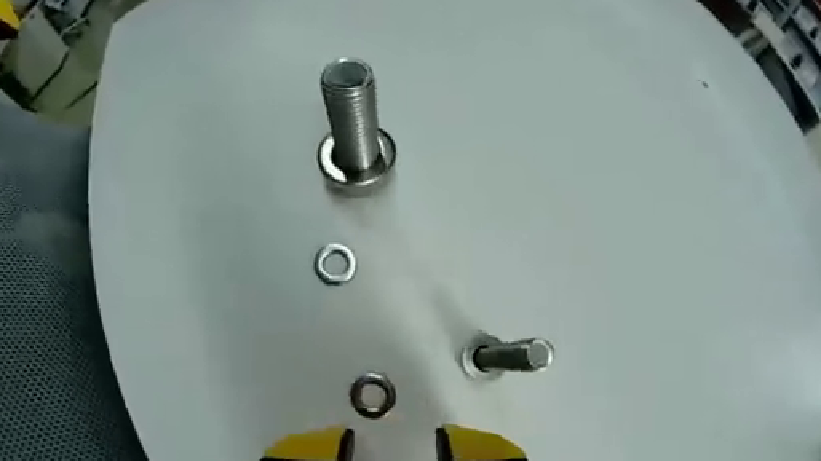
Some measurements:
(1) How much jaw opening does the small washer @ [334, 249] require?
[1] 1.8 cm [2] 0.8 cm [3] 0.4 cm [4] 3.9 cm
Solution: 1
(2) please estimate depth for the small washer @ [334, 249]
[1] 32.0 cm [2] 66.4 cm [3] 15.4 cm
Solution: 3
